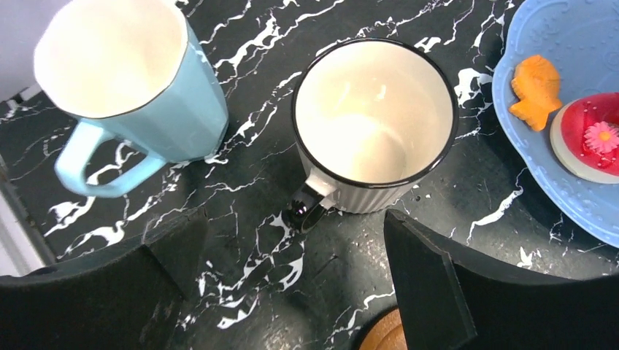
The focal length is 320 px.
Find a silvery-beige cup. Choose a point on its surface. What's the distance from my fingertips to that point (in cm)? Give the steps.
Where the fingertips would meet: at (293, 215), depth ≈ 14.9 cm
Silvery-beige cup: at (374, 102), depth ≈ 20.8 cm
Forward = object depth - fingertip depth = 20.8 - 14.9 = 5.9 cm
Right of the fingertips ≈ 5.0 cm
Down from the fingertips ≈ -6.8 cm
Distance = √(forward² + right² + down²) = √(5.9² + 5.0² + (-6.8)²) = 10.3 cm
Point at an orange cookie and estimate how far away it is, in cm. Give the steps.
Position in the image: (536, 82)
Opposite edges: (514, 75), (558, 108)
Apparent size = √((558 - 514)² + (108 - 75)²) = 55 px
Physical size ≈ 4.2 cm
Distance from the camera = focal length × physical size / apparent size = 320 × 4.2 / 55 = 24.4 cm
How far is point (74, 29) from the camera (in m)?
0.176
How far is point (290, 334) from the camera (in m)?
0.228
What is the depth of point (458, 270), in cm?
7.7
